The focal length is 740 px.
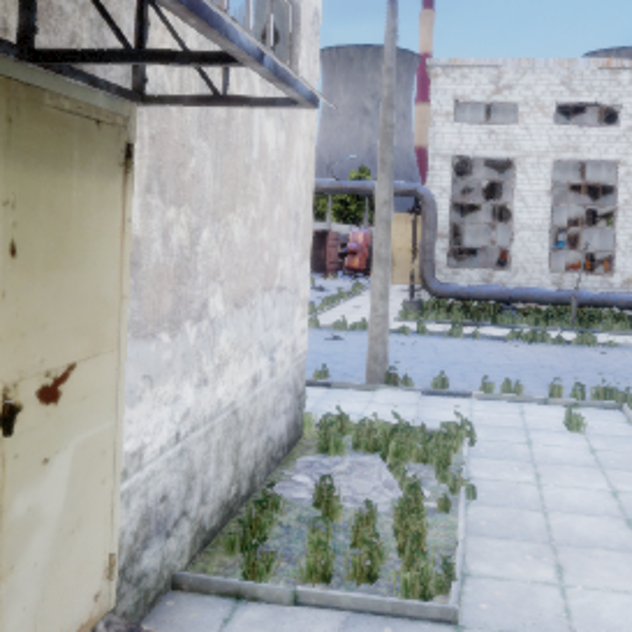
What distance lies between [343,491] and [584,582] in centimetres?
335

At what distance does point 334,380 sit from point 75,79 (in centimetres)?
1269

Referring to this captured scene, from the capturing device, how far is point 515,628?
685 centimetres

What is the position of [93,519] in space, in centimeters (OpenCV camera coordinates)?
(-161, 146, 584)

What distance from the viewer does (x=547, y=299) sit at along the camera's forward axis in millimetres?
28587

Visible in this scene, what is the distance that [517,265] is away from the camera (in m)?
33.0

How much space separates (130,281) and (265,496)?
413cm

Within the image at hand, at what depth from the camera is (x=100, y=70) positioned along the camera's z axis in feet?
17.3

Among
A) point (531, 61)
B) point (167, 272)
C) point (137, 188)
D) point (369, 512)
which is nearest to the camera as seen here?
point (137, 188)

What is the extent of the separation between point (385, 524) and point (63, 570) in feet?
14.6

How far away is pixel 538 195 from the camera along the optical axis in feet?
106

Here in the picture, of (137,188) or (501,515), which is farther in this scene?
(501,515)

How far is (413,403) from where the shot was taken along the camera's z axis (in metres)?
15.0

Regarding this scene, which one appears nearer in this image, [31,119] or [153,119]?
[31,119]

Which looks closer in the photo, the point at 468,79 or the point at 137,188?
the point at 137,188

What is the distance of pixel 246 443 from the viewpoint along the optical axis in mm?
9511

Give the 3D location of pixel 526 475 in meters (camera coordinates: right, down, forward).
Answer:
(3.09, 2.25, 10.89)

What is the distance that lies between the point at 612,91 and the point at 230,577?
30014 millimetres

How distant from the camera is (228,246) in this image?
824 centimetres

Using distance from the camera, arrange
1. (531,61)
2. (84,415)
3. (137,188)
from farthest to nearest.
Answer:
(531,61) > (137,188) > (84,415)

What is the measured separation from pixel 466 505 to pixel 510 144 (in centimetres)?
2581

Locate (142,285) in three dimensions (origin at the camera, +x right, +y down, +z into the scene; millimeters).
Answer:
(-1417, -286, 6278)

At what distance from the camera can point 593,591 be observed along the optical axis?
752 cm
